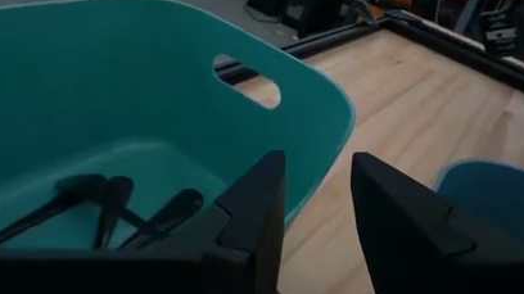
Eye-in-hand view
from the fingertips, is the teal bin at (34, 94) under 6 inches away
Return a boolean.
False

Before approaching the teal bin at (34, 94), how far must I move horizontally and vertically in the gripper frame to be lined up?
Left 6.5 inches; down 1.0 inches

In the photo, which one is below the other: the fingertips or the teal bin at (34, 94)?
The fingertips

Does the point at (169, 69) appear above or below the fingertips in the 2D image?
Above

